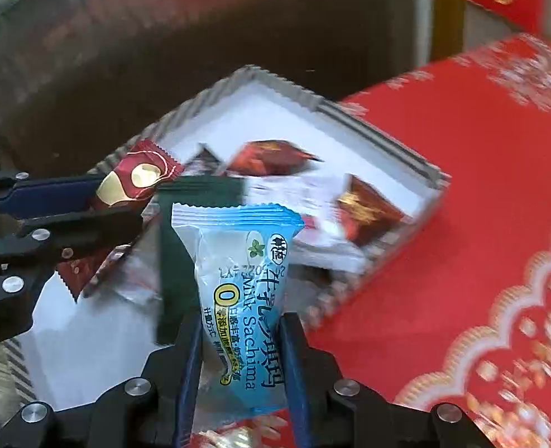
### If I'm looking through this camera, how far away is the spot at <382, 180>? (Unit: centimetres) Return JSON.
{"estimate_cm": 25.4}

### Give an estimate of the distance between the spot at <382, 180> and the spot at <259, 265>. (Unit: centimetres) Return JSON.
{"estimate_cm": 17.6}

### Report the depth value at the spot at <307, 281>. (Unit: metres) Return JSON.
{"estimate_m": 0.208}

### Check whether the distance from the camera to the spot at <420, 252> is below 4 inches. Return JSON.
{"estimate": false}

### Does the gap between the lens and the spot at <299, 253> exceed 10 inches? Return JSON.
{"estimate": false}

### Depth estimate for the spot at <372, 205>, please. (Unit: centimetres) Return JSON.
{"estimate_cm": 21.4}

